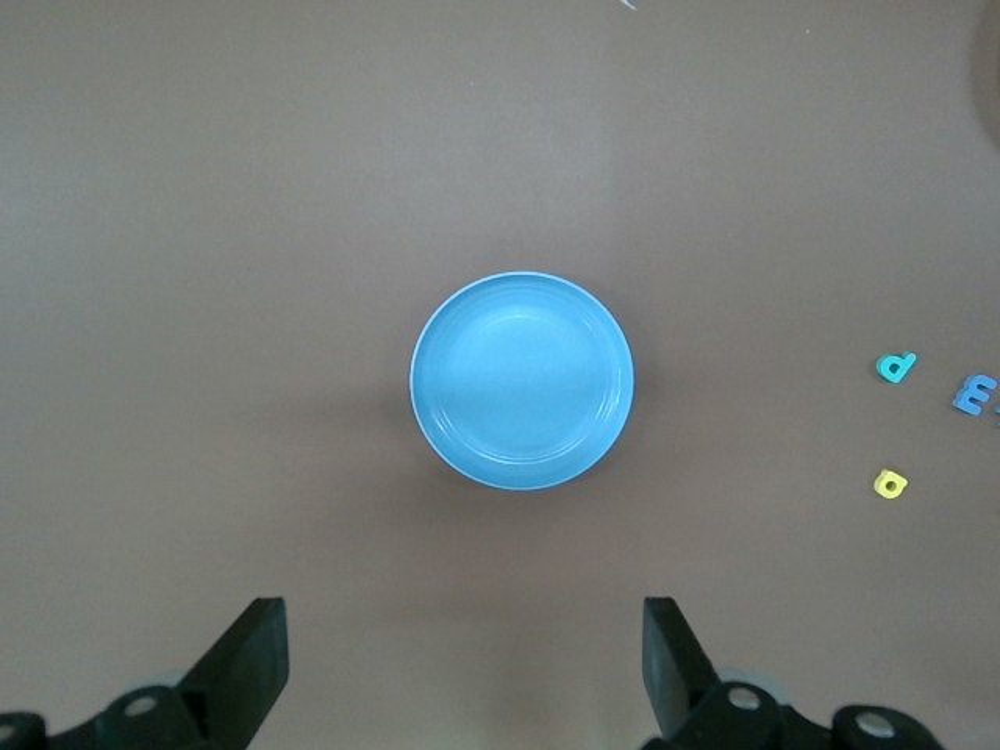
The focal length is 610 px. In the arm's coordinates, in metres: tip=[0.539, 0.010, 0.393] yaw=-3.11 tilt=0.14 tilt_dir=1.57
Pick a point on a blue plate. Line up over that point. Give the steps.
Blue plate: at (522, 360)
Going straight down, the gripper lands at: (494, 352)
Offset right in the image ~ 0.026 m
Offset up in the image ~ -0.007 m
Image right, in the arm's axes = (cos(yaw), sin(yaw)) = (cos(-3.11), sin(-3.11)) = (-1.000, -0.032)
Image up, in the arm's axes = (-sin(yaw), cos(yaw)) = (0.032, -1.000)
Move = offset right * image right + offset up * image up = 0.026 * (-1.000, -0.032) + (-0.007) * (0.032, -1.000) = (-0.026, 0.006) m
Target = tip + move = (0.539, 0.010) + (-0.026, 0.006) = (0.513, 0.016) m
Distance to move = sqrt((-0.026)**2 + 0.006**2) = 0.027 m
Lined up already (within 0.02 m)? 0.027 >= 0.02, so no
